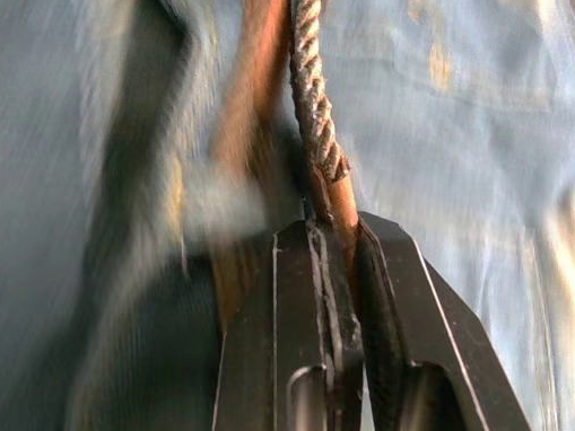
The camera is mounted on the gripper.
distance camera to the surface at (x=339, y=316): 6.7 centimeters
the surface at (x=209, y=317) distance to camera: 9.2 centimeters
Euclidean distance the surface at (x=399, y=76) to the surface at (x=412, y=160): 3.6 centimeters
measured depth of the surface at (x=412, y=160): 17.8 centimeters
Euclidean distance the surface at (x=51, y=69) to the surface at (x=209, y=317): 6.3 centimeters
